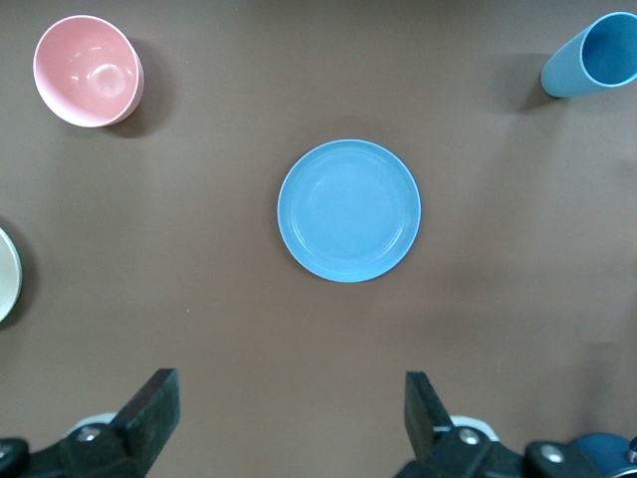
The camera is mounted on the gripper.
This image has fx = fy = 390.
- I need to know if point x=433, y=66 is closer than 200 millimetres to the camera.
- nope
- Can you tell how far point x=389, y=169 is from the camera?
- 537 millimetres
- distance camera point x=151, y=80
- 538 millimetres
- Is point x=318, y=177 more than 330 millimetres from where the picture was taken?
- yep
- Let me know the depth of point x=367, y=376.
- 590 millimetres
